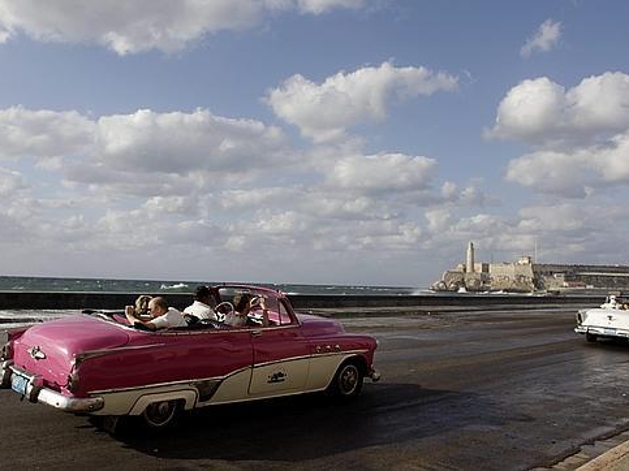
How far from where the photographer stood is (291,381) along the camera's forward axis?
7.88 meters

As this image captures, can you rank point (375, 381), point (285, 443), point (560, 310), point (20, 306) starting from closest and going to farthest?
point (285, 443) → point (375, 381) → point (20, 306) → point (560, 310)

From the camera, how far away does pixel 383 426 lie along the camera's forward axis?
7693mm

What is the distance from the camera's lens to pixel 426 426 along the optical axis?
25.8ft

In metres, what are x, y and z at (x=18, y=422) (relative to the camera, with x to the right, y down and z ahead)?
(-2.98, 1.89, 6.79)

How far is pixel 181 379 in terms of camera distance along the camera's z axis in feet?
21.5

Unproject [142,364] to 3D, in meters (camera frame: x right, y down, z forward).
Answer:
(-1.57, 1.19, 6.22)

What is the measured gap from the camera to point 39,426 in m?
6.68

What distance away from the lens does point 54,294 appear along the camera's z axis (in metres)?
26.4

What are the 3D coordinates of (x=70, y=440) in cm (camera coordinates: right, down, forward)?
(-225, 190, 625)

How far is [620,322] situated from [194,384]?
14.9 metres

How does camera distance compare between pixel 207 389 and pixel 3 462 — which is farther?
pixel 207 389

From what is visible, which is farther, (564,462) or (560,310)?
(560,310)

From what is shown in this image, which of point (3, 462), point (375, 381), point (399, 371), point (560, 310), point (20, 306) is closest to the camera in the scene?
point (3, 462)

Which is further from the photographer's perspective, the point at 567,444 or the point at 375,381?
the point at 375,381

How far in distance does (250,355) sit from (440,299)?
1587 inches

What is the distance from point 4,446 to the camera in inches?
233

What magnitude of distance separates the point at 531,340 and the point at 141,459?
16079mm

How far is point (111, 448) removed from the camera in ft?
20.1

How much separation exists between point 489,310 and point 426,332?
71.1 ft

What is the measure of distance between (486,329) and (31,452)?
776 inches

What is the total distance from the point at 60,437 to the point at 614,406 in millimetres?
7521

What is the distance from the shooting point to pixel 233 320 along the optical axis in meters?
7.47
